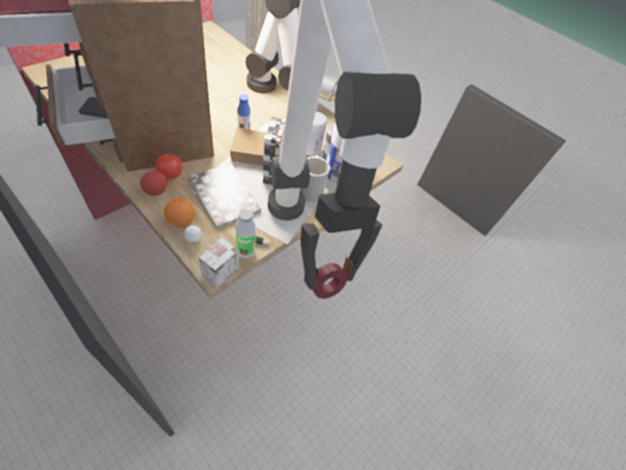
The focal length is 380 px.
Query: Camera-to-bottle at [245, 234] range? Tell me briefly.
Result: About 0.8 meters from the camera.
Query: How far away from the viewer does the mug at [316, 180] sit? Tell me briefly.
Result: 1.0 meters, roughly.
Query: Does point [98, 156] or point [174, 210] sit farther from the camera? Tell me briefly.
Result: That would be point [98, 156].
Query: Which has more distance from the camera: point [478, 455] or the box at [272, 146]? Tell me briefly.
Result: Probably point [478, 455].
